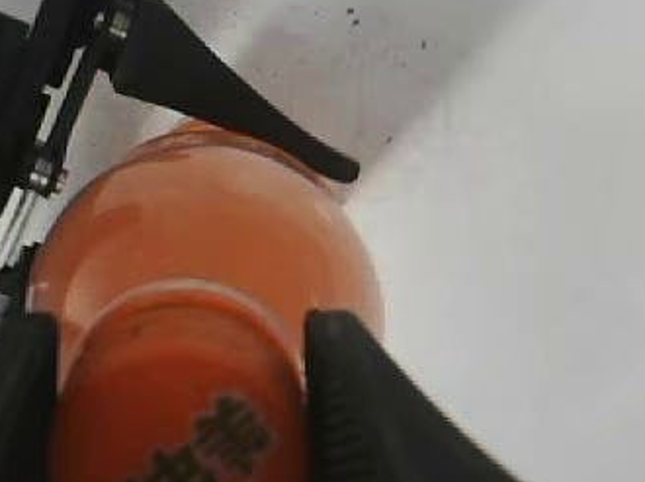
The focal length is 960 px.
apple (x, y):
Not in frame.
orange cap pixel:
(180, 463)
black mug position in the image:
Not in view.
